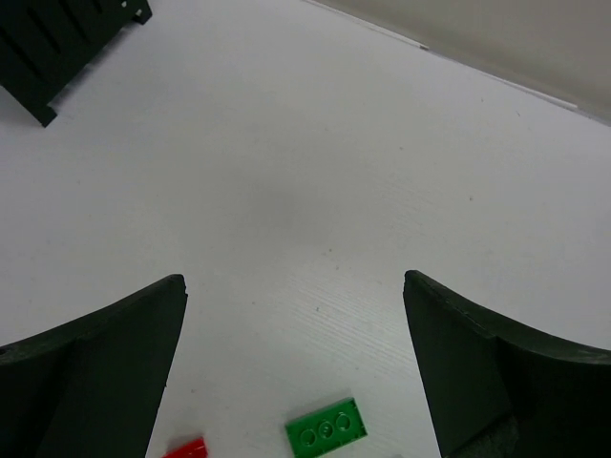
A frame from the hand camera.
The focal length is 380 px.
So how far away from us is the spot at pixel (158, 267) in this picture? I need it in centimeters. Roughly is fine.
Somewhere near 36 cm.
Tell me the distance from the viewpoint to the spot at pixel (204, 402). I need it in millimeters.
324 mm from the camera.
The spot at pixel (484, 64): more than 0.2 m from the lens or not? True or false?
true
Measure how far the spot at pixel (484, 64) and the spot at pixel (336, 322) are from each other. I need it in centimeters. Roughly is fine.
I'd say 37 cm.
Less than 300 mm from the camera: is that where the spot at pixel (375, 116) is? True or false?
false
